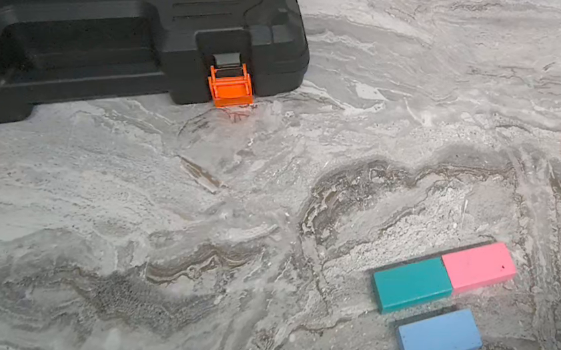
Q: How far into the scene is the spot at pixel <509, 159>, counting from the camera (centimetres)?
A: approx. 41.6 centimetres
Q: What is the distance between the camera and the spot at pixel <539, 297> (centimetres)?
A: approx. 33.8 centimetres
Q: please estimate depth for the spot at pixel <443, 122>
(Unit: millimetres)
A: approx. 446 millimetres
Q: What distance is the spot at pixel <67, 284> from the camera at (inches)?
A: approx. 15.0 inches
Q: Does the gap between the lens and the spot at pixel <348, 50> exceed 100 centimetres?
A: no
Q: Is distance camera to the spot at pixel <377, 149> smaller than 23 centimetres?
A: no
